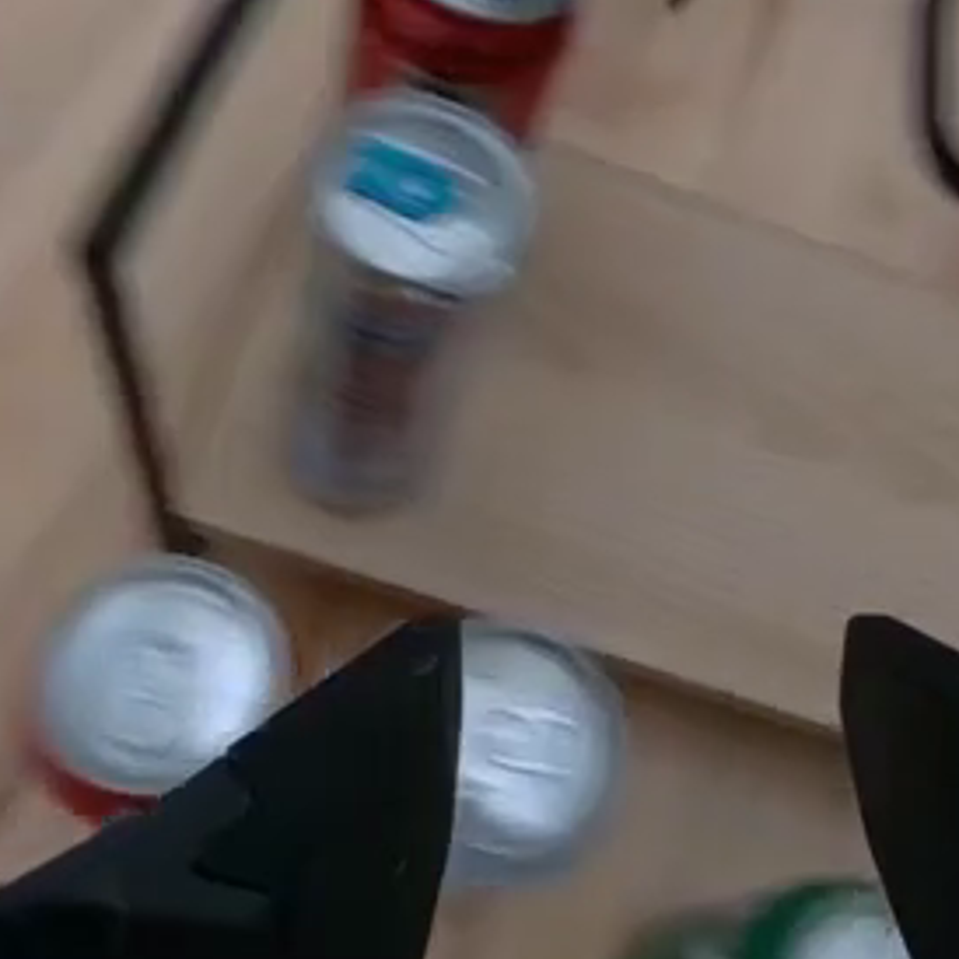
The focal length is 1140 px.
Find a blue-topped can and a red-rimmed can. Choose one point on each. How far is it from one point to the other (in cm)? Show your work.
Blue-topped can: pixel (421, 201), depth: about 25.5 cm
Red-rimmed can: pixel (166, 656), depth: about 25.4 cm
Offset in the image plane: about 11.7 cm
Depth offset = 25.5 - 25.4 = 0.1 cm
Distance = sqrt(offset in the image plane^2 + depth offset^2) = sqrt(11.7^2 + 0.1^2) = 11.7 cm
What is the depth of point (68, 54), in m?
0.462
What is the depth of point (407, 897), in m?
0.084
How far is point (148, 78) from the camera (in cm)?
46.7
